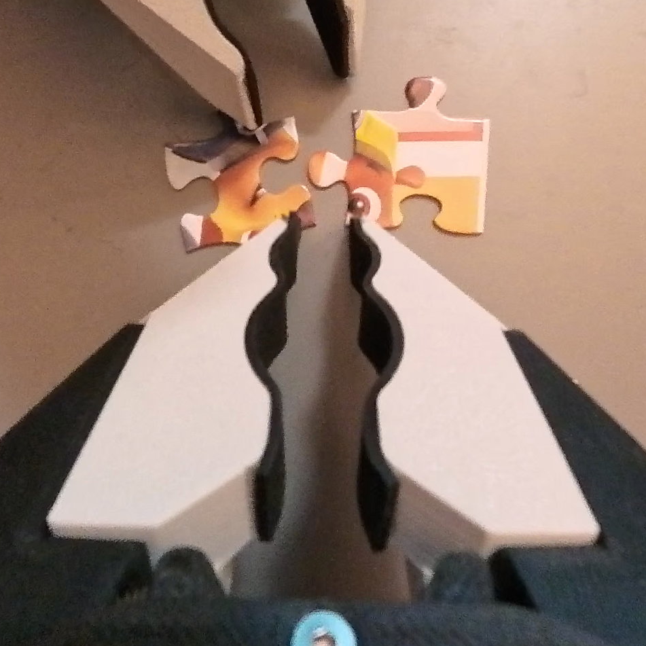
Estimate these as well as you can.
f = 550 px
the point at 233,297-to-point at 273,189 depth gap ... 55 mm
camera-to-point at 258,34 distance ... 153 mm
the point at 492,514 vs the point at 23,81 farther ... the point at 23,81
sensor-to-point at 409,116 distance ... 151 mm
